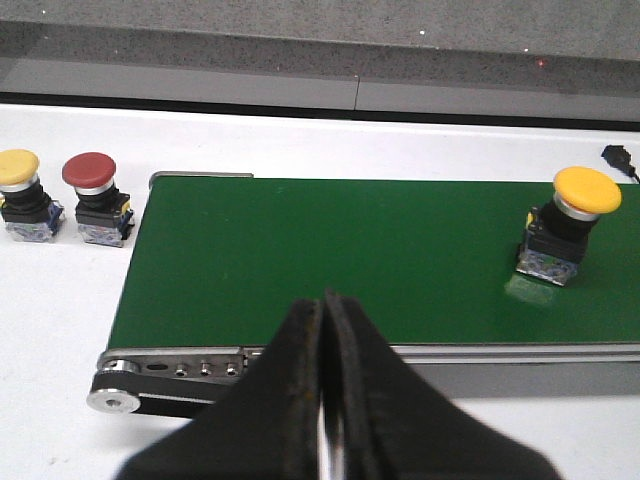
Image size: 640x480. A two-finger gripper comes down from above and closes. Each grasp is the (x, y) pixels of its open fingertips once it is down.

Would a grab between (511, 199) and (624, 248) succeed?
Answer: Yes

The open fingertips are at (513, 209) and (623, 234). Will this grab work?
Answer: Yes

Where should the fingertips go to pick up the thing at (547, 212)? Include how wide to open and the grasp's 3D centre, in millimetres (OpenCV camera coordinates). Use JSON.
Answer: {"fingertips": [[520, 200], [613, 246]], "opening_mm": 62, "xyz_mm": [163, 3, 329]}

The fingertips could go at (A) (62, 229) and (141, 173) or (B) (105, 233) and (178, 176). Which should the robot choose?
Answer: A

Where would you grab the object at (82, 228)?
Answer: [[58, 207], [136, 185]]

